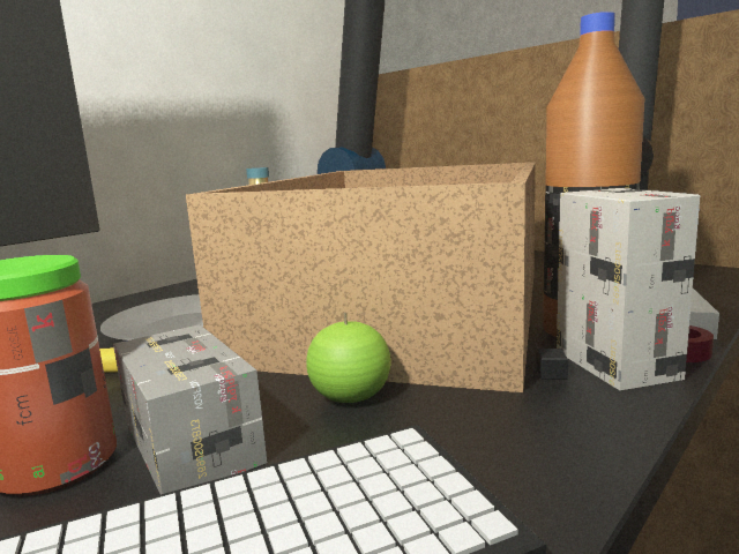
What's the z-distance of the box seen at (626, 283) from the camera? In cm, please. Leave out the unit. 41.1
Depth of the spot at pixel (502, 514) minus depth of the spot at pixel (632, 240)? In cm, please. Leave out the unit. -12.7
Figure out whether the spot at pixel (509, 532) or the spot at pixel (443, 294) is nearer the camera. spot at pixel (509, 532)
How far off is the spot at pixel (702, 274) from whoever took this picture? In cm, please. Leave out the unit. 77.0
